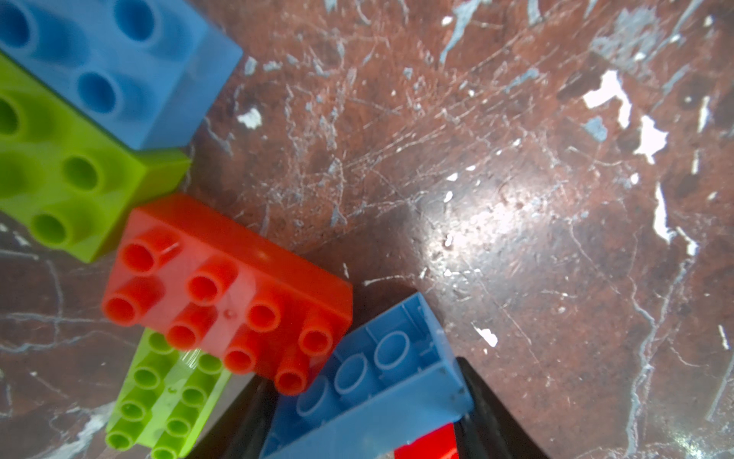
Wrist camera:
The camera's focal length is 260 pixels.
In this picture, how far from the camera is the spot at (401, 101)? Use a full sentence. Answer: The distance between the lens and the spot at (401, 101) is 76 millimeters.
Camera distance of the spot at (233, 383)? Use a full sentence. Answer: The distance between the lens and the spot at (233, 383) is 106 millimeters.
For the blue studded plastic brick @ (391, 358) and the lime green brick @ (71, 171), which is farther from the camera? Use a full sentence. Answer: Between the blue studded plastic brick @ (391, 358) and the lime green brick @ (71, 171), the more distant from the lens is the blue studded plastic brick.
